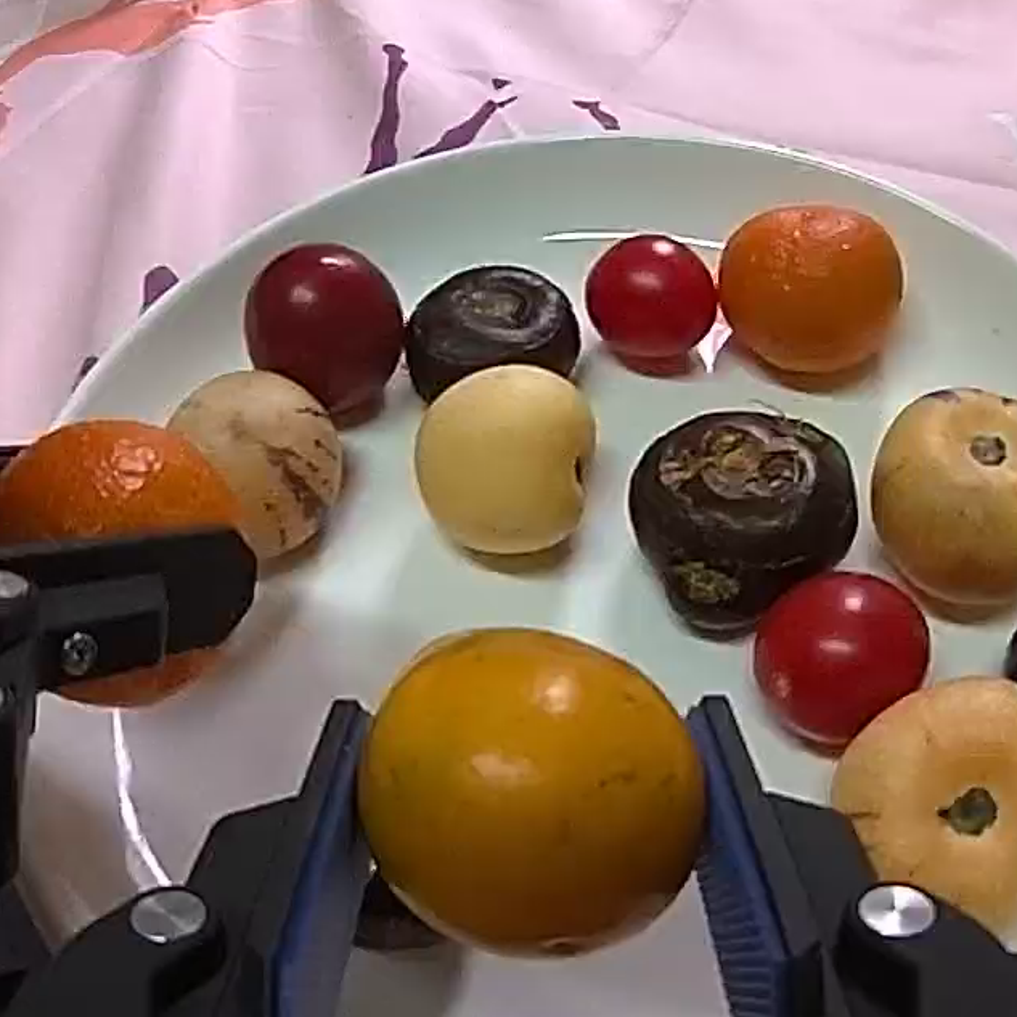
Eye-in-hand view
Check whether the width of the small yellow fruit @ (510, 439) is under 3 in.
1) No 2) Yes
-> 2
